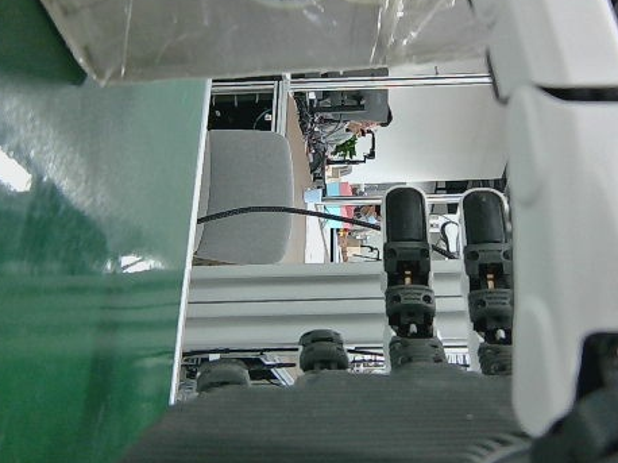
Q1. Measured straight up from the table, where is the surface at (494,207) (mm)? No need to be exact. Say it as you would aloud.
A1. one hundred fifty millimetres

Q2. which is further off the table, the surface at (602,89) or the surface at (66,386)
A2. the surface at (602,89)

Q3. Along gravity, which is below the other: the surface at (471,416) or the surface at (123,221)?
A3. the surface at (123,221)

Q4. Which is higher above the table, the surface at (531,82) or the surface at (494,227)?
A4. the surface at (494,227)

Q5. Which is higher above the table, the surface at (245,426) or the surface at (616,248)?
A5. the surface at (616,248)

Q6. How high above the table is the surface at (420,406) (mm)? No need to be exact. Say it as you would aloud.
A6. one hundred eight millimetres

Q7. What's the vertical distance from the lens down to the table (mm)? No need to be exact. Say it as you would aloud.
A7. ninety-seven millimetres

